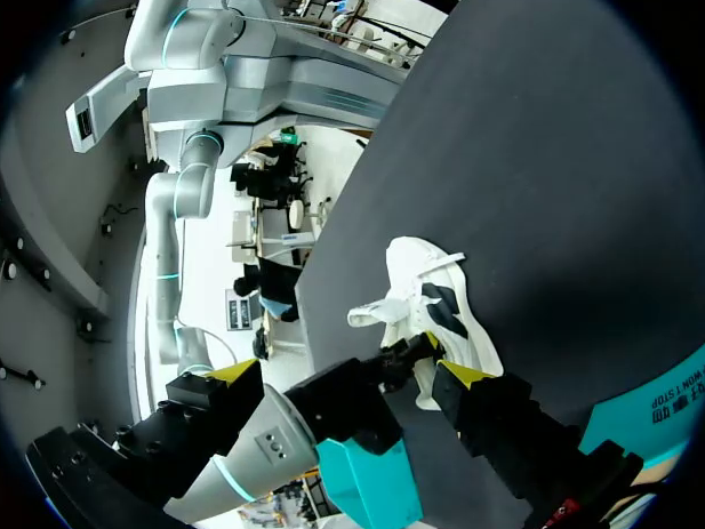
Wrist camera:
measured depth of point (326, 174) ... 2898 millimeters
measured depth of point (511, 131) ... 240 millimeters
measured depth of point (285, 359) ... 2944 millimeters
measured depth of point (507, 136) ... 247 millimeters
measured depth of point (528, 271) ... 242 millimeters
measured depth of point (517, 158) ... 241 millimeters
